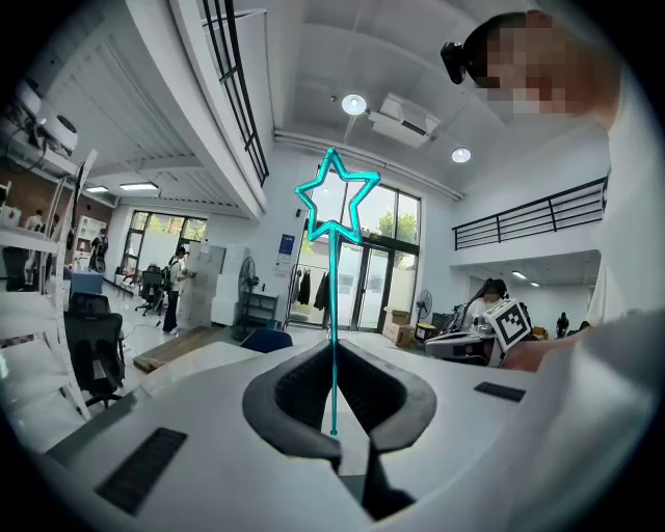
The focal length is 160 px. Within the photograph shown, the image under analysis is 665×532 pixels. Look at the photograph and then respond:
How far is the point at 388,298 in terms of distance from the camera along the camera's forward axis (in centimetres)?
493.2

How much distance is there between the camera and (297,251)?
4124 millimetres

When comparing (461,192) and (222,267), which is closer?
(222,267)

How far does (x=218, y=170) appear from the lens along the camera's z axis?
1713mm

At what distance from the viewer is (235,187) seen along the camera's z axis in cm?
221.0

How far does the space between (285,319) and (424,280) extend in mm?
4574

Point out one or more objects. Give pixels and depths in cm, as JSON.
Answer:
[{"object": "star stick", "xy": [335, 198], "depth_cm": 487.6}]

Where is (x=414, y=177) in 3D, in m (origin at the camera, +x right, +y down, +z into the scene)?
(2.913, -3.179, 5.000)

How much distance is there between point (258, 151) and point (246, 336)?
4304 mm

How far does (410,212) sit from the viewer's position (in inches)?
218.39

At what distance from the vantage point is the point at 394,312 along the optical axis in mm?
4303

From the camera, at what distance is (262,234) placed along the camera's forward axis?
3.940 meters

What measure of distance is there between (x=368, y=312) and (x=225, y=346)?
14.323ft

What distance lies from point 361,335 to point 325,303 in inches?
62.69

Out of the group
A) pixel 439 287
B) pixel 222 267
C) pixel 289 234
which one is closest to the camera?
pixel 222 267

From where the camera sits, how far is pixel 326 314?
446.3 centimetres

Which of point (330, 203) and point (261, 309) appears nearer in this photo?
point (261, 309)

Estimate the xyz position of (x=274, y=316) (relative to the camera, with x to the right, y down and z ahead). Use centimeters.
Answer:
(-149.5, 132.7, 365.1)
